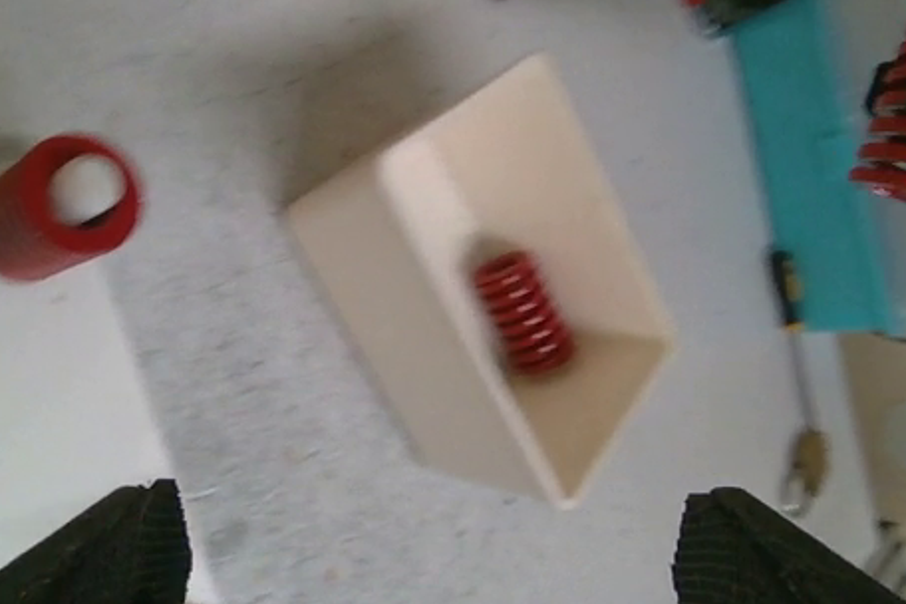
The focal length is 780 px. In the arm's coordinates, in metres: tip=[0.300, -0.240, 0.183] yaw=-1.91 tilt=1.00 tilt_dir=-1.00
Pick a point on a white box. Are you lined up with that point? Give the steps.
White box: pixel (499, 171)
Spot straight below the gripper: (37, 503)
Error right in the picture ≈ 0.171 m
Error up in the picture ≈ 0.139 m
Picture right, in the arm's axes = (cos(yaw), sin(yaw)) = (cos(-1.91), sin(-1.91)) = (-0.333, -0.943)
Picture up, in the arm's axes = (-sin(yaw), cos(yaw)) = (0.943, -0.333)
Move = error right * picture right + error up * picture up = 0.171 * (-0.333, -0.943) + 0.139 * (0.943, -0.333) = (0.074, -0.208) m
Target = tip + move = (0.300, -0.240) + (0.074, -0.208) = (0.374, -0.448) m
Length of the move = sqrt(0.074^2 + (-0.208)^2) = 0.221 m
Lined up (within 0.02 m)? 0.221 >= 0.02, so no
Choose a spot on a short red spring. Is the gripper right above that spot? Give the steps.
Short red spring: pixel (535, 334)
Spot straight below the gripper: (37, 503)
Error right in the picture ≈ 0.201 m
Error up in the picture ≈ 0.070 m
Picture right, in the arm's axes = (cos(yaw), sin(yaw)) = (cos(-1.91), sin(-1.91)) = (-0.333, -0.943)
Picture up, in the arm's axes = (-sin(yaw), cos(yaw)) = (0.943, -0.333)
Move = error right * picture right + error up * picture up = 0.201 * (-0.333, -0.943) + 0.070 * (0.943, -0.333) = (-0.001, -0.213) m
Target = tip + move = (0.300, -0.240) + (-0.001, -0.213) = (0.299, -0.453) m
Length of the move = sqrt((-0.001)^2 + (-0.213)^2) = 0.213 m
Lined up (within 0.02 m)? 0.213 >= 0.02, so no
